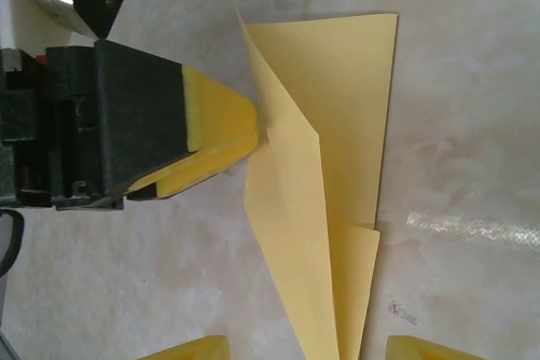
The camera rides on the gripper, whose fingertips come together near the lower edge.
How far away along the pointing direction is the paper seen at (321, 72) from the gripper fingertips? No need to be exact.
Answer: The paper seen at (321, 72) is 6 inches ahead.
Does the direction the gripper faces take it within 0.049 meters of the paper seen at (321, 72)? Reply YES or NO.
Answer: YES
